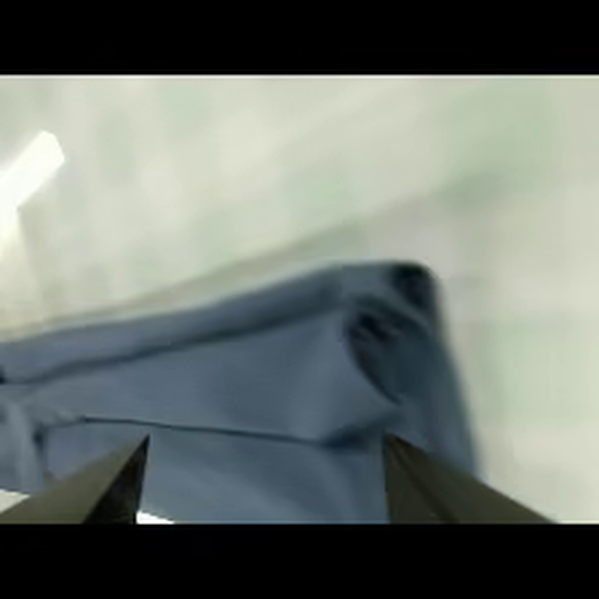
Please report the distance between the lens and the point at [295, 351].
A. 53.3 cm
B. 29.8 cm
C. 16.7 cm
B
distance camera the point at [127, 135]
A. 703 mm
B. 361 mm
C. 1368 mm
B
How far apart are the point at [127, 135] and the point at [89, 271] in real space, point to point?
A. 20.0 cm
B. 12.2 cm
B
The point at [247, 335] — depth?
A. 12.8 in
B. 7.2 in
A
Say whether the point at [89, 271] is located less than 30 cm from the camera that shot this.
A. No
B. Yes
A
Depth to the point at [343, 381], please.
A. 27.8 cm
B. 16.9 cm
A
